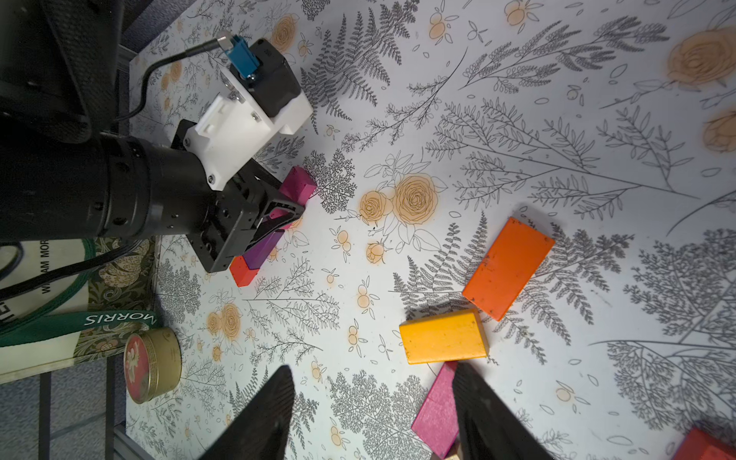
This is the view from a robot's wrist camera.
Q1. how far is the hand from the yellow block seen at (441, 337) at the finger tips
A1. 111 millimetres

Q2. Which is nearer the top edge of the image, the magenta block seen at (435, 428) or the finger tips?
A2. the finger tips

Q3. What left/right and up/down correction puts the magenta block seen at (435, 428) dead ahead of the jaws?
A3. right: 47 millimetres, then down: 119 millimetres

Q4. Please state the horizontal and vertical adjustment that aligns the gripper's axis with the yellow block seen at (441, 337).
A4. right: 50 millimetres, then down: 63 millimetres

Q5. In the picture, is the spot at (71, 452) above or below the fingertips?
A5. below

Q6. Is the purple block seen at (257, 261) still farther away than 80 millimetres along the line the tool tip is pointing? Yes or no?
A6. yes

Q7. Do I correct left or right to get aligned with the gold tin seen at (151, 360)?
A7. left

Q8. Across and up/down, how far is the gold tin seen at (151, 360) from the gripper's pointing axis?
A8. left: 322 millimetres, then down: 235 millimetres

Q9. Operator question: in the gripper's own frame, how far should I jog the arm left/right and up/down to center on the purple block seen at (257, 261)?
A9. left: 135 millimetres, then down: 75 millimetres

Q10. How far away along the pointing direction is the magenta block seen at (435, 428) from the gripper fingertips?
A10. 48 millimetres

